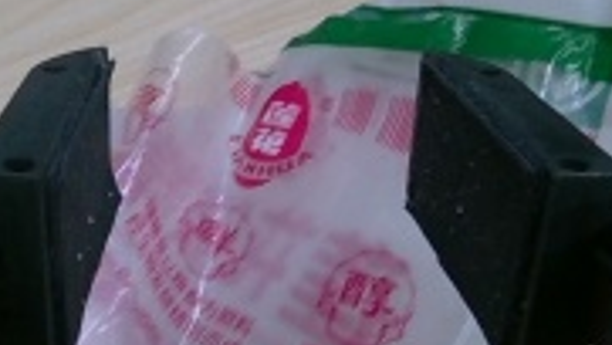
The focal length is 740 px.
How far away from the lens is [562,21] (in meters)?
0.154

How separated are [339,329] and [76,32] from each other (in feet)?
0.581

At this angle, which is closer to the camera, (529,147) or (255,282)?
(529,147)

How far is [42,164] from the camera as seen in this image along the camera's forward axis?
76 mm

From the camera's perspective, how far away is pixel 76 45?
273 mm

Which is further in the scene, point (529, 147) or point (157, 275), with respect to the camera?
point (157, 275)

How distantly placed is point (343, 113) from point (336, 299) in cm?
4.4

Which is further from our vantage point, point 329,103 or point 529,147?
point 329,103

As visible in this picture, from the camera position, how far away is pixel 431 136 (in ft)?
0.362

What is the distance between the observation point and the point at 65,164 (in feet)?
0.259

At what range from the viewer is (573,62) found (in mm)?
151

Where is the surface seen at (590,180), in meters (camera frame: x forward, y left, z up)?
(0.081, -0.029, -0.001)

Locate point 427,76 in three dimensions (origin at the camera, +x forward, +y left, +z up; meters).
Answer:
(0.109, -0.017, 0.014)

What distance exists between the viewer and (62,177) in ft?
0.255

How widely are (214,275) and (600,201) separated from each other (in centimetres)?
10.4

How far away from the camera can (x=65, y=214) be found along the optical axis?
0.259 ft

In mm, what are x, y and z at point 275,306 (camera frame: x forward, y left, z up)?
(163, 7, -29)

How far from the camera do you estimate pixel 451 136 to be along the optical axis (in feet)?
0.335

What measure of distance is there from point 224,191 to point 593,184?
0.367ft

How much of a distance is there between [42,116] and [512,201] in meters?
0.056
